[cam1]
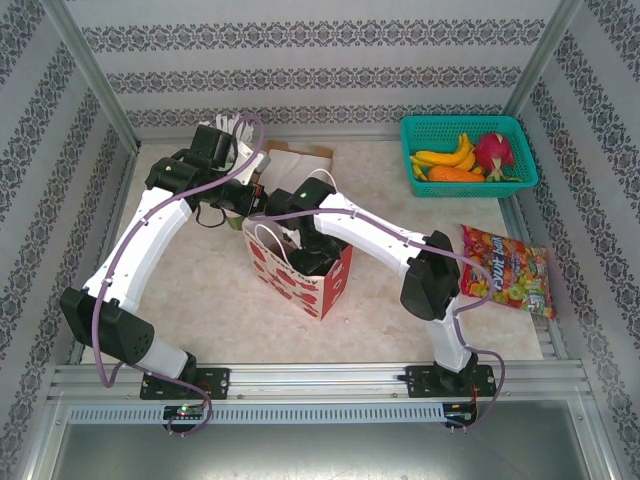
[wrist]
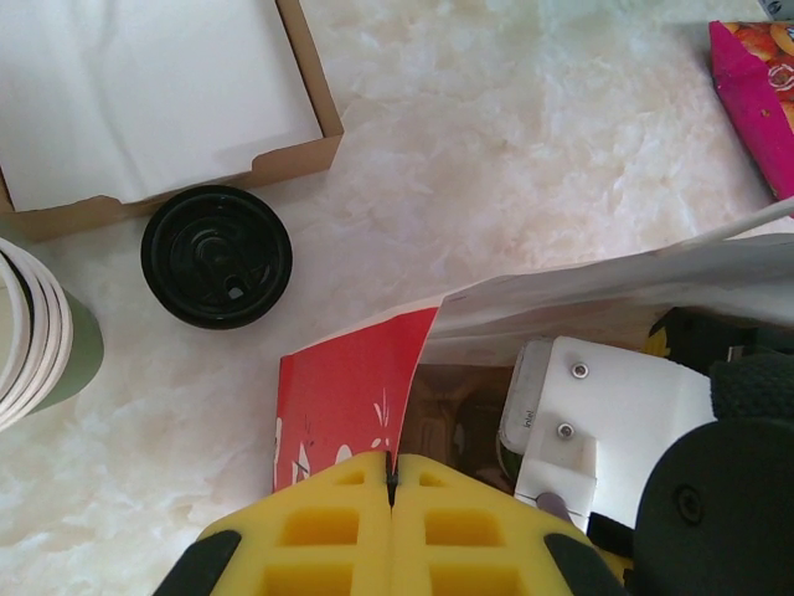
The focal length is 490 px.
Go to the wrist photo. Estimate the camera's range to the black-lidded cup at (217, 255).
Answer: approx. 32 cm
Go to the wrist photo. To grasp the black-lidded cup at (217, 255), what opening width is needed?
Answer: approx. 9 cm
